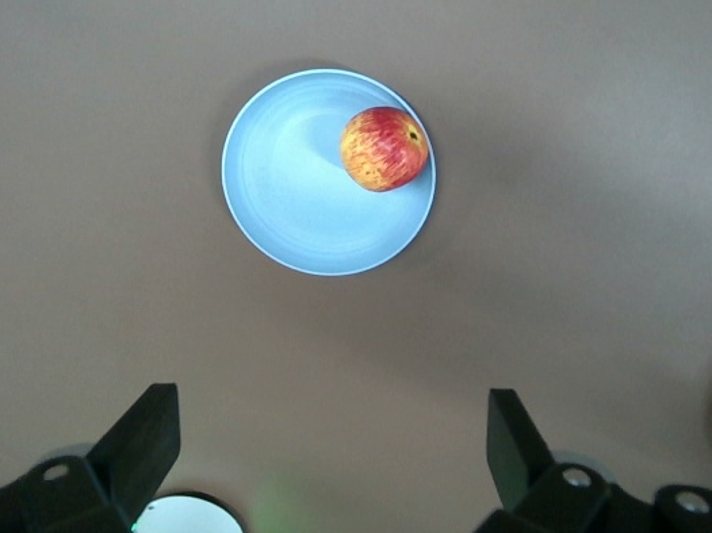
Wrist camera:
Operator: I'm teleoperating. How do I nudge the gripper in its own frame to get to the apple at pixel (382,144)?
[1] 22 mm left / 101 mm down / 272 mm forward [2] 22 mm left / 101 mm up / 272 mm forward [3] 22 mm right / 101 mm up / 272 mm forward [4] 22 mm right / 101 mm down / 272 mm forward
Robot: 3
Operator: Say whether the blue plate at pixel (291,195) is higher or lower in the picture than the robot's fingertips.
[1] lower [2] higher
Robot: 2
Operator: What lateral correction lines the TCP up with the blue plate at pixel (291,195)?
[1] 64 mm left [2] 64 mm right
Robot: 1
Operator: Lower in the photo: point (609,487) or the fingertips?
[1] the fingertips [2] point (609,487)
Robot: 2
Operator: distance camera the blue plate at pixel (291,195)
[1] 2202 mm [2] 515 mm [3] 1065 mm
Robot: 2
